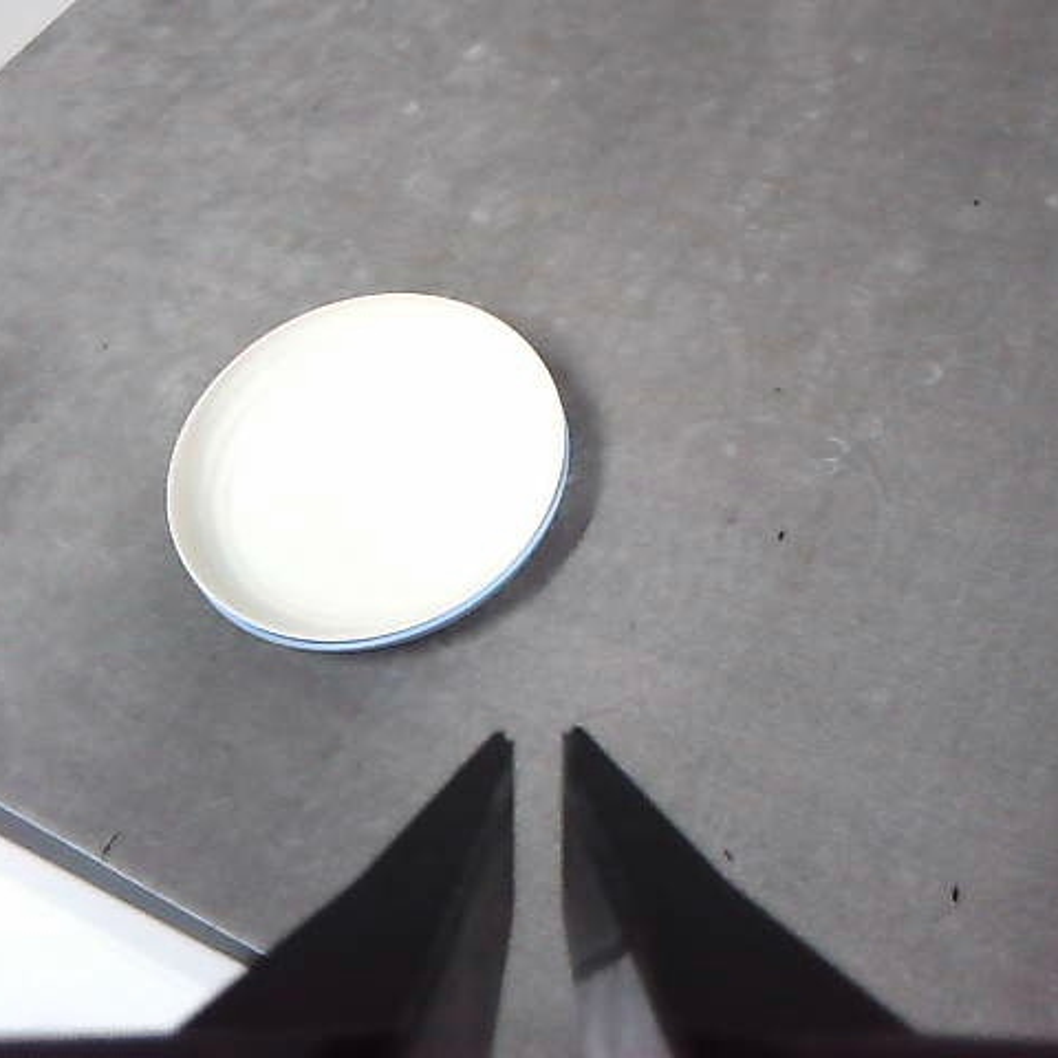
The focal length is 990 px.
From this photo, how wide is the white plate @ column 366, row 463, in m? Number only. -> 0.199
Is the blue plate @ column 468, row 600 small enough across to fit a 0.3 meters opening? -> Yes.
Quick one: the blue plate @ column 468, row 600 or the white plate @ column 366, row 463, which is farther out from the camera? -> white plate
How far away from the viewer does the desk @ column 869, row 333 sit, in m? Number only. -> 0.511
